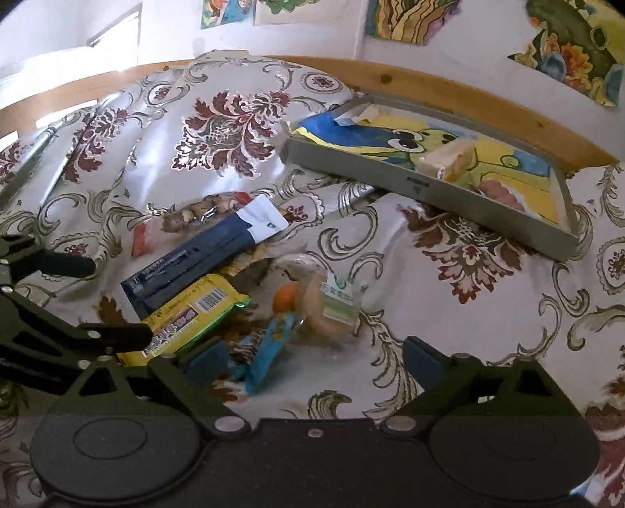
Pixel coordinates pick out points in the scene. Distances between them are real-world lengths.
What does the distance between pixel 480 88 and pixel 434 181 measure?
337mm

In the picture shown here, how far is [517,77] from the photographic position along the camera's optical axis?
340mm

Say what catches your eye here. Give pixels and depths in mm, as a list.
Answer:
- pale wrapped snack (449,158): 280 mm
- barcode (211,300): 207 mm
- long navy packet (195,262): 241 mm
- small orange ball (287,301): 220 mm
- light-blue packet (270,348): 187 mm
- grey tray (430,184): 260 mm

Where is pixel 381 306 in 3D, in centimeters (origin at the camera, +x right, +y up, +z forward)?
(5.3, -3.0, 23.3)

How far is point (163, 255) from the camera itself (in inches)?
9.83

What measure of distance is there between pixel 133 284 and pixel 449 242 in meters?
0.285

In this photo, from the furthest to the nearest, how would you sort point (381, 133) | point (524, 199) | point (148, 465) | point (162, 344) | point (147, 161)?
point (381, 133), point (147, 161), point (524, 199), point (162, 344), point (148, 465)

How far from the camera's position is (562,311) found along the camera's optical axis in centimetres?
19.4

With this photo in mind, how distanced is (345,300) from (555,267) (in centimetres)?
22.3

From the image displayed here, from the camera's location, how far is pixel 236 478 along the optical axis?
0.126ft

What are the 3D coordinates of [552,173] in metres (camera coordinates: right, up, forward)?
(0.364, 0.148, 0.321)

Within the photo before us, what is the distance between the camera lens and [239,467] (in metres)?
0.041

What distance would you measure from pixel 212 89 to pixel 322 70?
22.7cm

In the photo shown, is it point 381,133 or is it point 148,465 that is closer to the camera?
point 148,465

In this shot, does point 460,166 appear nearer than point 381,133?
Yes

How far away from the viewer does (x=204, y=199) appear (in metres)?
0.317

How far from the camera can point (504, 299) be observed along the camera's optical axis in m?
0.210

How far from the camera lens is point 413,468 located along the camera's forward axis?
0.040m
